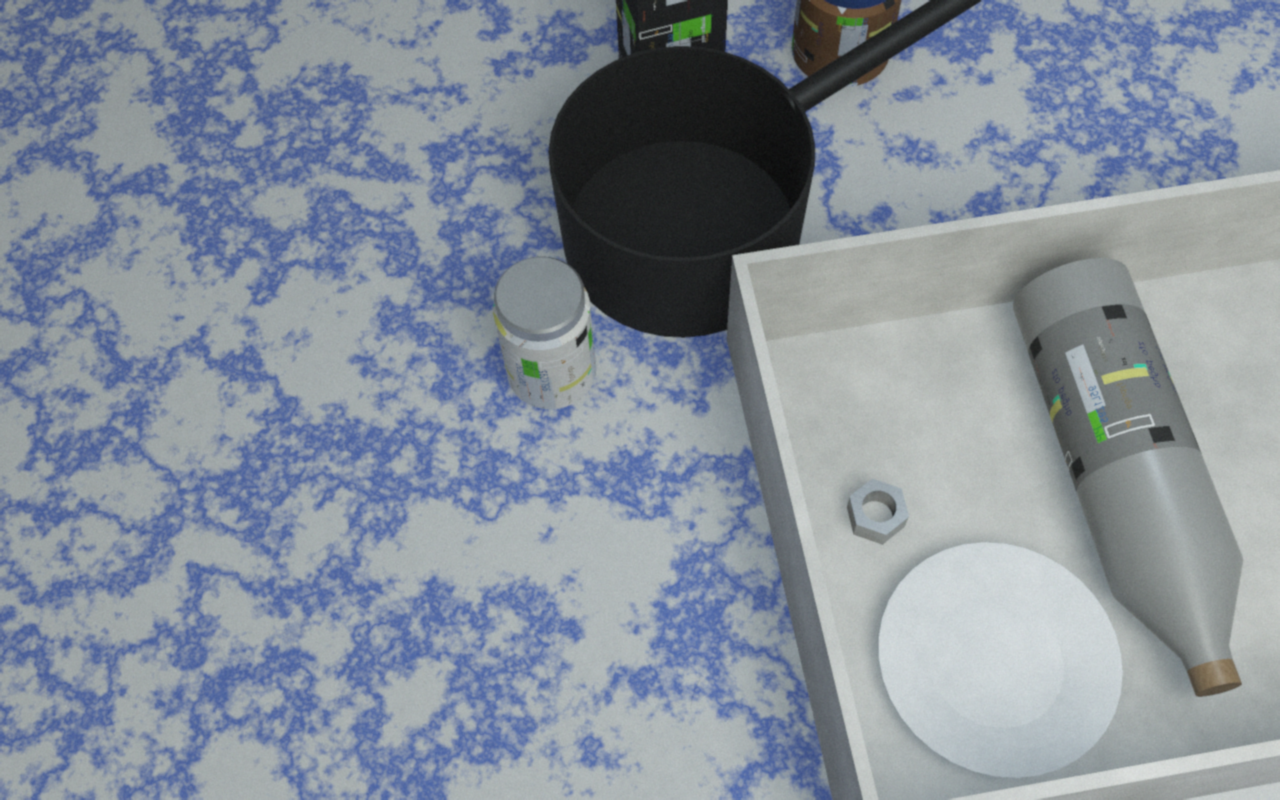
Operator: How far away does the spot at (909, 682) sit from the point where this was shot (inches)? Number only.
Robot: 36.3
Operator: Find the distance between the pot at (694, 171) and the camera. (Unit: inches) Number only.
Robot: 44.8
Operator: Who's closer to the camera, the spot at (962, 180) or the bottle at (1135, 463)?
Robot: bottle at (1135, 463)
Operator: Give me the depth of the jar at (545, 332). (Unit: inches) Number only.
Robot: 36.9
